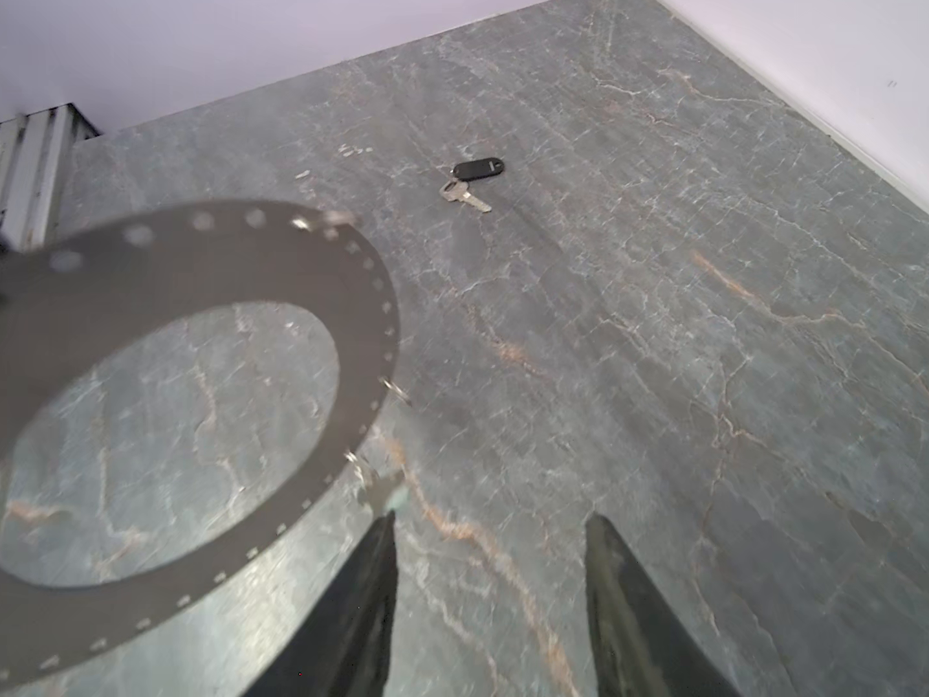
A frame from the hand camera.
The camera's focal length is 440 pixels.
**If the gripper moves 20 cm in the direction it points, is it still short of the silver key located at (455,191), or not?**
yes

**Relative to my fingertips, how far to the side is the silver key located at (455,191)? No need to be exact.**
left by 3 cm

